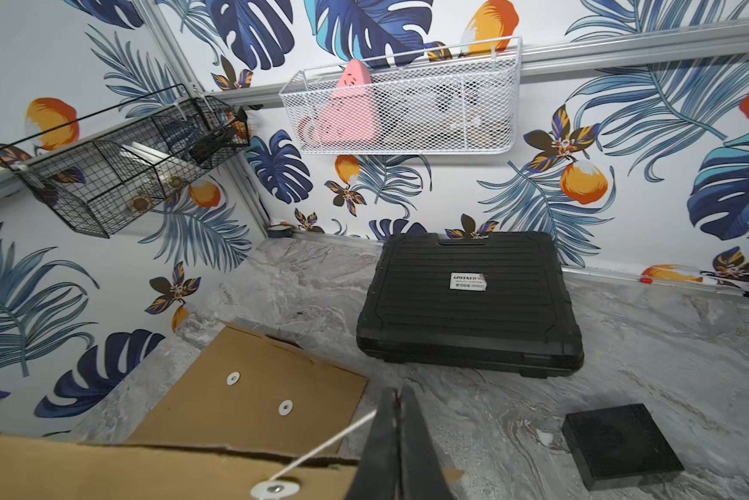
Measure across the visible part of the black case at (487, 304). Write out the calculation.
Actual span ≈ 36.4 cm
Edges: (364, 304), (570, 304)
Span in pixels = 570 − 364 = 206 px
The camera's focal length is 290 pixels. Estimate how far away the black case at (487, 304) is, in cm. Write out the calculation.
Distance = focal length × actual span / span in pixels = 290 × 36.4 / 206 = 51.2 cm
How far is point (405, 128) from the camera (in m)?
0.454
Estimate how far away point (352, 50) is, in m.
0.547
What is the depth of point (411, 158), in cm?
65.4
